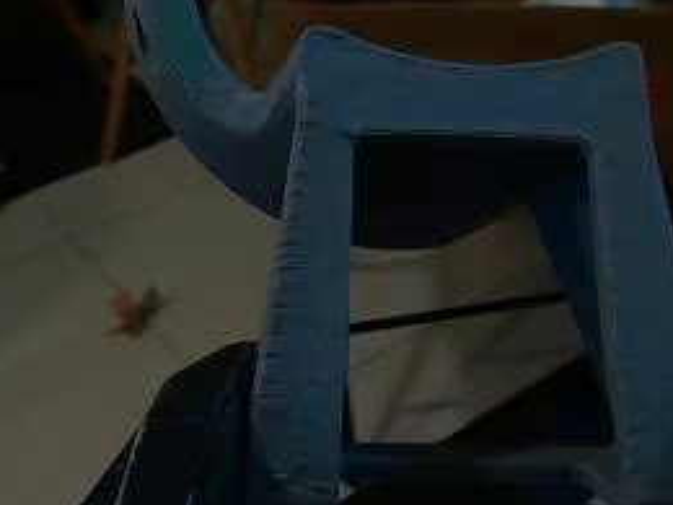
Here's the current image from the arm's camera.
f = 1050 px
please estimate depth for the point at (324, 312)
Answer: 9.3 centimeters.
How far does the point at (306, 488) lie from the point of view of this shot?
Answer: 8.7 centimeters.
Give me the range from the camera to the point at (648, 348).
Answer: 9.2 centimeters.
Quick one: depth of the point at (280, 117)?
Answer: 10.8 centimeters.
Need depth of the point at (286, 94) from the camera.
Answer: 10.7 centimeters.
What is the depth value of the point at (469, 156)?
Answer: 10.1 centimeters.
